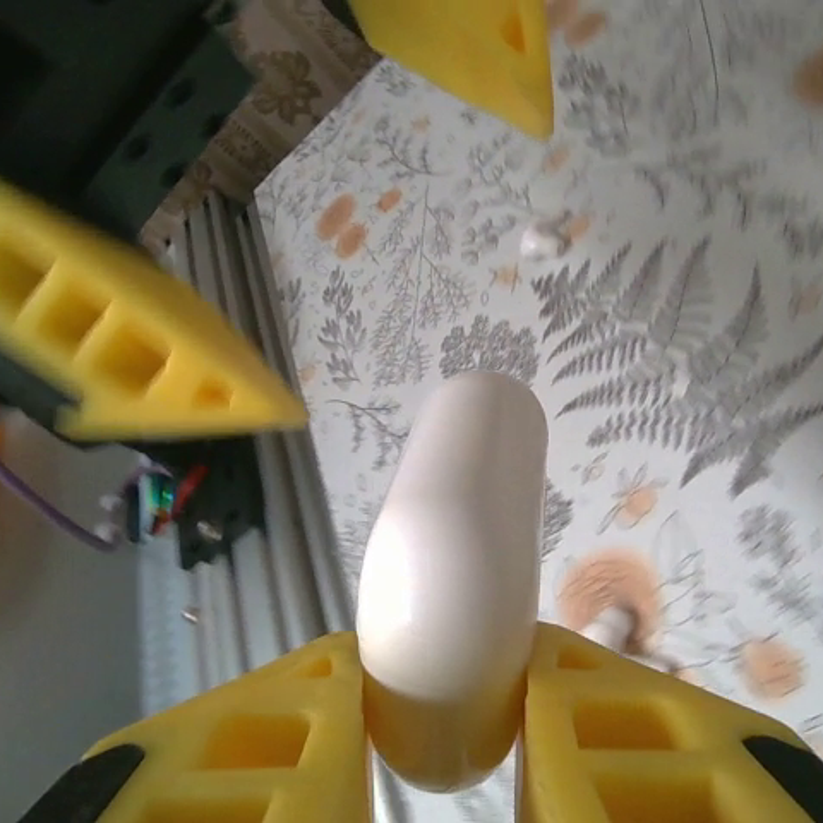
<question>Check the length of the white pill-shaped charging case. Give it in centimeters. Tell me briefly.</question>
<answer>I'd guess 5.8 cm.</answer>
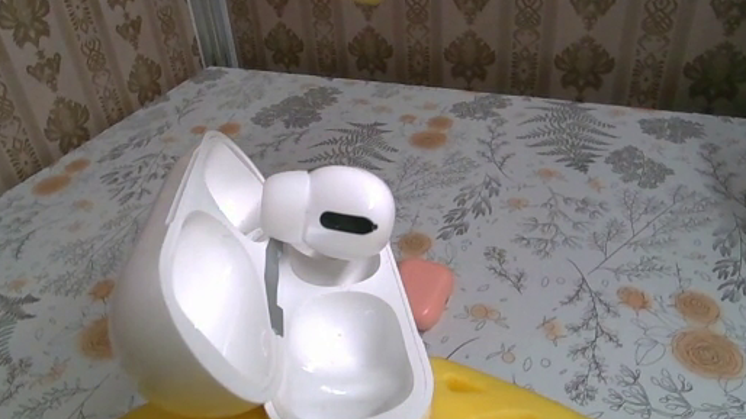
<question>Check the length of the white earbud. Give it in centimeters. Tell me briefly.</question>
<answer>I'd guess 2.0 cm.</answer>
